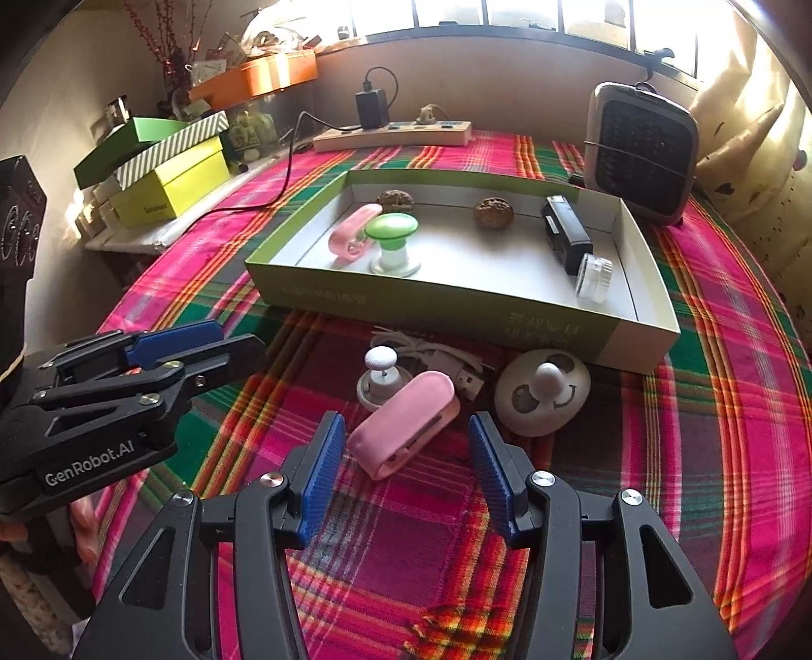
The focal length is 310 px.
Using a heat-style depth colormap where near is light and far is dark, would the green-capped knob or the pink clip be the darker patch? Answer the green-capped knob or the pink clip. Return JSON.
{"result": "the green-capped knob"}
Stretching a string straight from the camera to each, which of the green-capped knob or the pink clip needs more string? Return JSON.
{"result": "the green-capped knob"}
